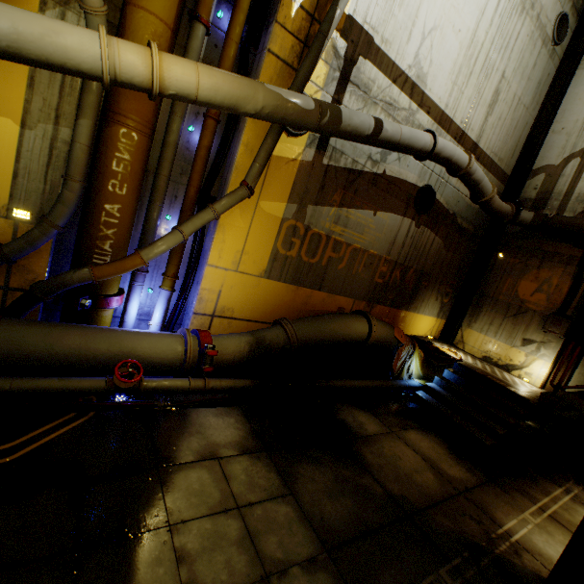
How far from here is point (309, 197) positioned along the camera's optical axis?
694cm

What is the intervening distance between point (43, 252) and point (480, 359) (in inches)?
474

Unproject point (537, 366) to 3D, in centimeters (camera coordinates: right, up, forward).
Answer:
(749, -226, 921)

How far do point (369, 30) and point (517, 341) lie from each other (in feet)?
31.4

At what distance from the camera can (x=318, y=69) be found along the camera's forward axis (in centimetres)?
614

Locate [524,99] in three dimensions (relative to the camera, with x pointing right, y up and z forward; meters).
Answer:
(7.38, 6.10, 9.70)

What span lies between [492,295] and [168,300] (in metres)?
10.4

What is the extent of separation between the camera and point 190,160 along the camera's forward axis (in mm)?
5913

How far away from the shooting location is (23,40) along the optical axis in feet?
10.8

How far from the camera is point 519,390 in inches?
311

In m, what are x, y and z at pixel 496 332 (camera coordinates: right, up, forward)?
(6.95, -1.36, 10.26)

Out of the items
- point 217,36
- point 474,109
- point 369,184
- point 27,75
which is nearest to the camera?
point 27,75

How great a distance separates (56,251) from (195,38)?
4184 mm

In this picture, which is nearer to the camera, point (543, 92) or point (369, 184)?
point (369, 184)

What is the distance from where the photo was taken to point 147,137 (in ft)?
16.3

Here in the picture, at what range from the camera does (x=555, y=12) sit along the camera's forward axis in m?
9.13

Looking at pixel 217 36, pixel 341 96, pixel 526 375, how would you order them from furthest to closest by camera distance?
pixel 526 375 → pixel 341 96 → pixel 217 36

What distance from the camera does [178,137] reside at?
17.6 feet

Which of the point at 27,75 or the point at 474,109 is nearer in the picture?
the point at 27,75

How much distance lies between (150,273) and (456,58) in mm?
9044

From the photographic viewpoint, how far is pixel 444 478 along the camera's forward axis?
17.1 feet

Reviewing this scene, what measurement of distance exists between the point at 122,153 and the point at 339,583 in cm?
611

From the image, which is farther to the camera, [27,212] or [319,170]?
[319,170]
